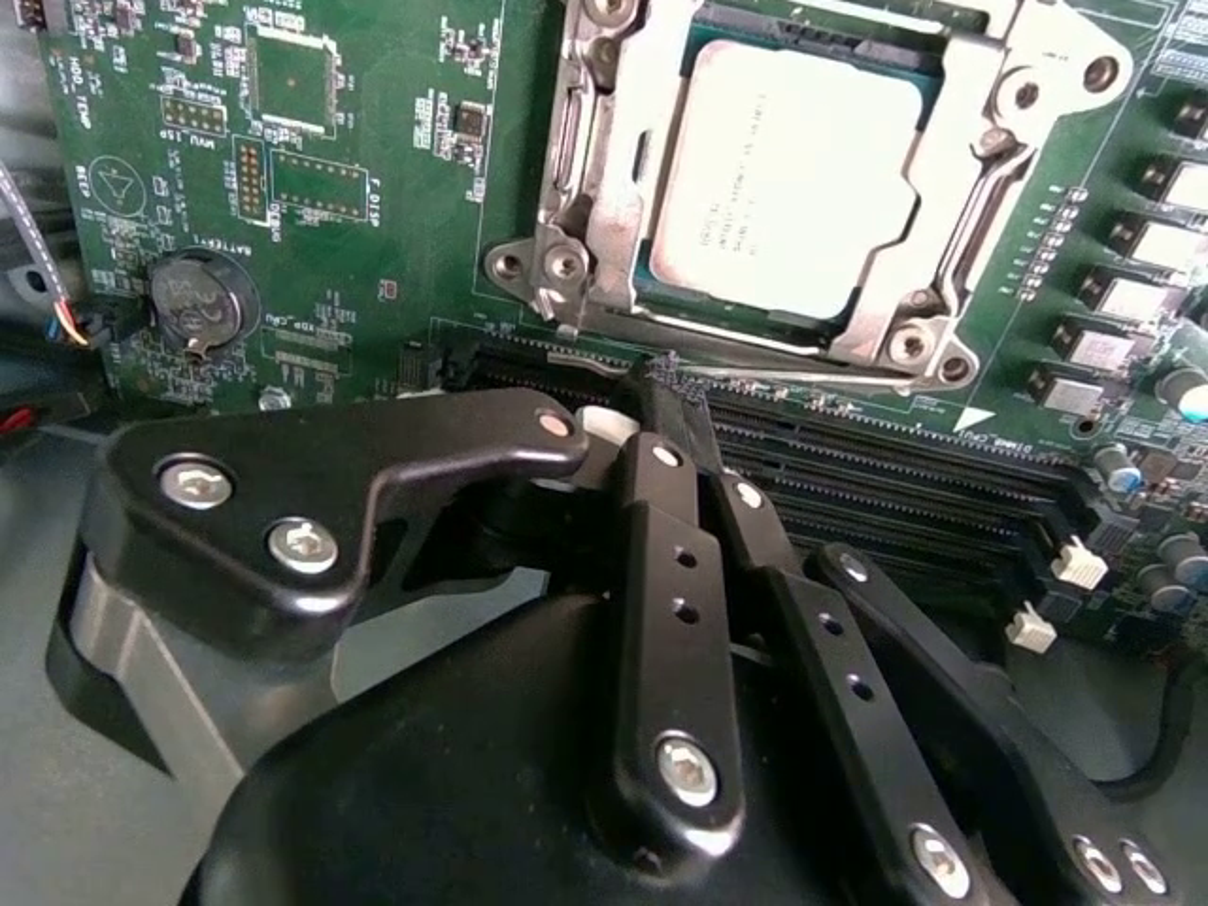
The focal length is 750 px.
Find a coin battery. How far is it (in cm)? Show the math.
Location: (201, 304)
Endpoints: (181, 252), (224, 346)
Size in pixels = √((224 − 181)² + (346 − 252)²) = 103 px
Physical size ≈ 2.1 cm
Depth = focal length × physical size ÷ size in pixels = 750 × 2.1 ÷ 103 = 15.3 cm
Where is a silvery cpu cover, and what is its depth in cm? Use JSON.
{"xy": [601, 168], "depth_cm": 13.6}
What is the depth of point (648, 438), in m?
0.118
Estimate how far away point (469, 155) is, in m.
0.144
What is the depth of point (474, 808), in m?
0.060
